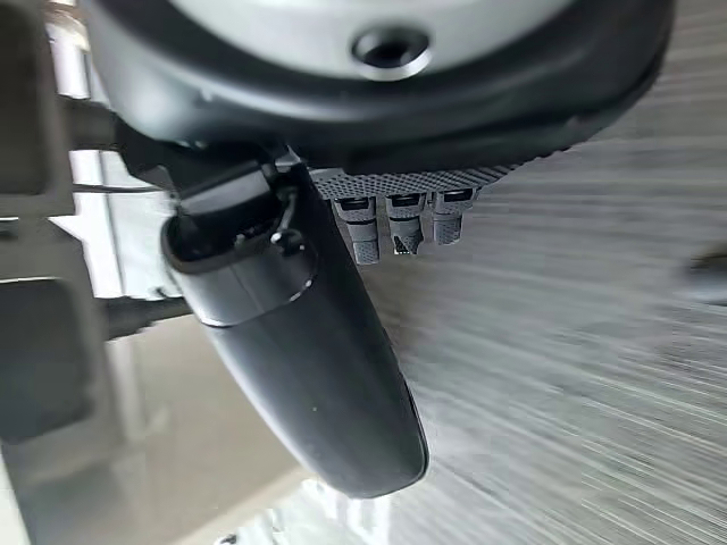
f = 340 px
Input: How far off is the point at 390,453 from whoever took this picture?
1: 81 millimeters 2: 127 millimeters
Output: 1
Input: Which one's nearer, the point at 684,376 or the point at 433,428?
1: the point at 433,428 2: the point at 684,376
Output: 2
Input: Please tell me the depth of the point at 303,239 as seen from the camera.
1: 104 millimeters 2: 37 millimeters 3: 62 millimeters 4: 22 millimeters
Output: 3
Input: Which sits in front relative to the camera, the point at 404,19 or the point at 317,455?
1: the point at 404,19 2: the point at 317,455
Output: 1
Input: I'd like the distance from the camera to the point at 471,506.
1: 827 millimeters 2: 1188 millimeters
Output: 1
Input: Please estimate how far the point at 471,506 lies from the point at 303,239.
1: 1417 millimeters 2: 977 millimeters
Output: 2
